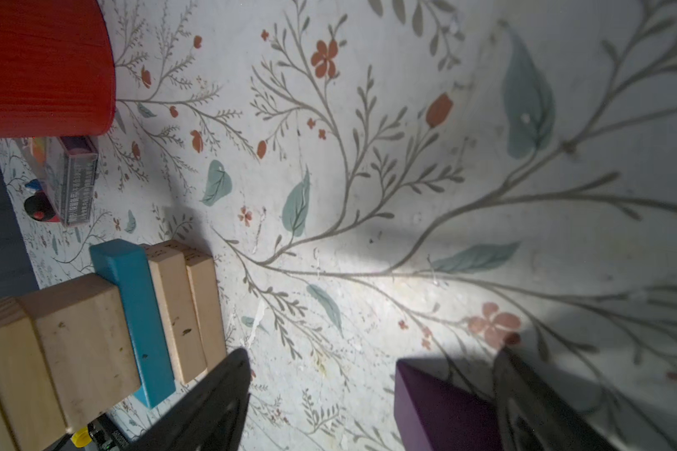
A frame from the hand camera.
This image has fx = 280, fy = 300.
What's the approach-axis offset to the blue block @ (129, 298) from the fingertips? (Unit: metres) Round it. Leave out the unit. 0.05
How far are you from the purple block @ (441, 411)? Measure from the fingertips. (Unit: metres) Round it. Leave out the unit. 0.03
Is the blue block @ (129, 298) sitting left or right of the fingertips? left
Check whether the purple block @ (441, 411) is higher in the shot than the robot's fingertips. no
